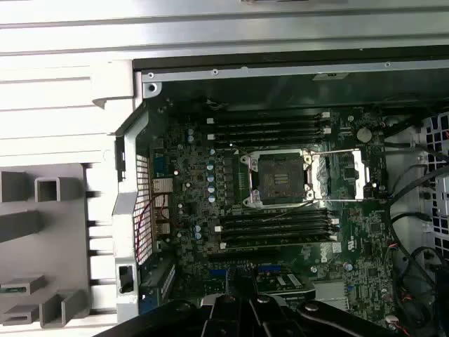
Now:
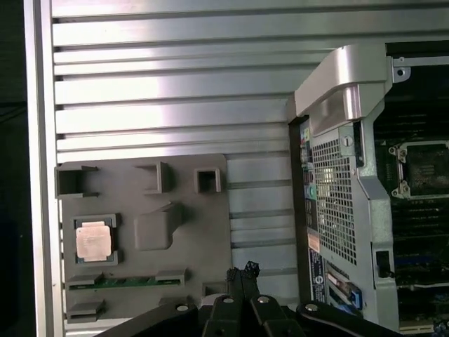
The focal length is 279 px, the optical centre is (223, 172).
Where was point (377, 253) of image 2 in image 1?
[120, 268]
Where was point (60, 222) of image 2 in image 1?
out of view
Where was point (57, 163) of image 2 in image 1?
out of view
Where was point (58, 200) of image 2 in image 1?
out of view
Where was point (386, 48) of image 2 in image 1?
[133, 64]
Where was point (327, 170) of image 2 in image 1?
hidden
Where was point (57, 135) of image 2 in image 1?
out of view
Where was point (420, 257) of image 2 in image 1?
[271, 266]
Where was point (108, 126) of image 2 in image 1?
out of view
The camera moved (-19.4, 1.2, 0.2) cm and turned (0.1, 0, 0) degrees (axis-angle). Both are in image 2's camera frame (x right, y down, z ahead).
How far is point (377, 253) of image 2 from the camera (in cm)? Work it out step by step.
In image 1: (120, 268)
Lens distortion: small
With the camera's turn undone = (120, 268) rotated by (-0.1, 0, 0) degrees = (120, 269)
Disparity in x = 120 - 377 = -257 px
Pixels from centre = 120 - 223 = -103 px
Depth = (focal length * move right - pixels from centre * move ahead) / disparity = (279 * (-19.4) - (-103) * 0.2) / (-257) = (-5412.6 - (-20.6)) / (-257) = -5392 / (-257) = 21.0 cm
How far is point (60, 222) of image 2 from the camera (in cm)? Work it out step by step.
In image 1: out of view, so can't triangulate
Depth: about 37.1 cm
